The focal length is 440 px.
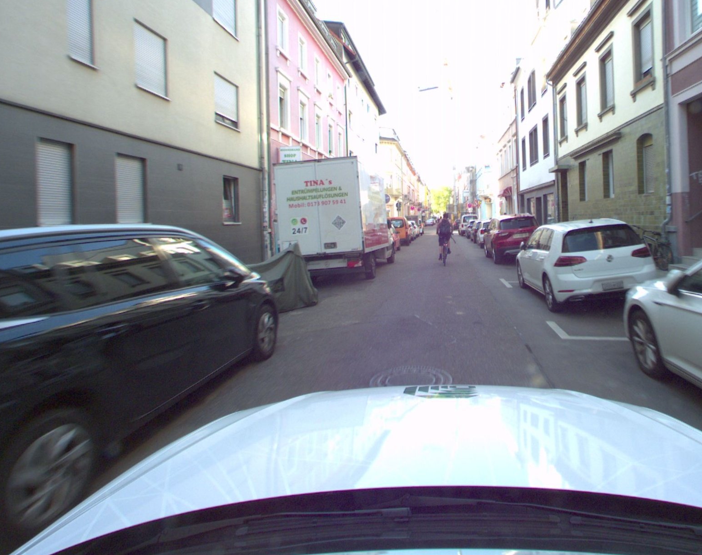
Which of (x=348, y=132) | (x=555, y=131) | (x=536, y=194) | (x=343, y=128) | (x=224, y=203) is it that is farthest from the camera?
(x=348, y=132)

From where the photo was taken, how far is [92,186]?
8821mm

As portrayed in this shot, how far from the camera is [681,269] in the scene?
3.11 meters

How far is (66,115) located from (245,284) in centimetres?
545

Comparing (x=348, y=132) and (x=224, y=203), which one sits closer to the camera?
(x=224, y=203)

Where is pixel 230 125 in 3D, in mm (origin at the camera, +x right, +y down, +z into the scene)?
(-3553, -4599, 13902)

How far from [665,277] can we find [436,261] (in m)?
12.7

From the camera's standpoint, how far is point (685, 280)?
10.6 feet

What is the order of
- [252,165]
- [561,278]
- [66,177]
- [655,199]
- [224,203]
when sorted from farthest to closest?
1. [252,165]
2. [224,203]
3. [655,199]
4. [66,177]
5. [561,278]

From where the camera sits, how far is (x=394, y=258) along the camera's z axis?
17.1 meters

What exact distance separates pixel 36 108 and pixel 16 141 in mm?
657

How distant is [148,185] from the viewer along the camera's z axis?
10.3 metres

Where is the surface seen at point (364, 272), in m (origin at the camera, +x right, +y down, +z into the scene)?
(0.45, -0.15, 11.91)

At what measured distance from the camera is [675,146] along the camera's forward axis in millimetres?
8949

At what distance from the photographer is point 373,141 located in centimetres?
4050

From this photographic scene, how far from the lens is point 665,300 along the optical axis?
3451mm

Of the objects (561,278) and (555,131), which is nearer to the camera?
(561,278)

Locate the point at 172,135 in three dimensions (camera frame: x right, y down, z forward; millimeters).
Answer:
(-4081, -3343, 10990)

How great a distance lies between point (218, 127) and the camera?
1308 centimetres

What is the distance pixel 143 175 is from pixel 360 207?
4669mm

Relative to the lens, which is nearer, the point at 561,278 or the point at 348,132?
the point at 561,278

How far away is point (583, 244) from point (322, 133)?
18990 mm

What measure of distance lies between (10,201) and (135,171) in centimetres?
288
